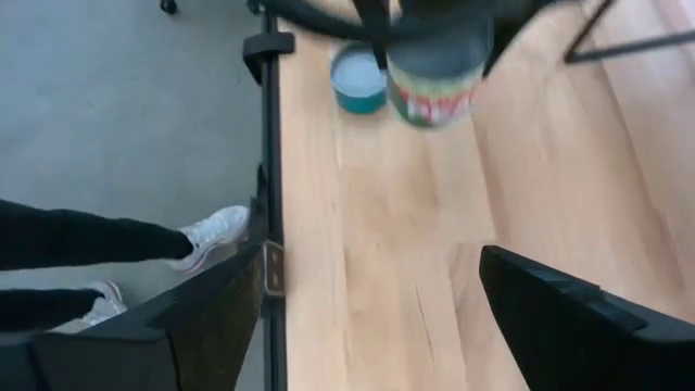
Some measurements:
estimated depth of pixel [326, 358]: 30cm
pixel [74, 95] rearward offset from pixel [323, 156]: 115cm
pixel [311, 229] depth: 34cm
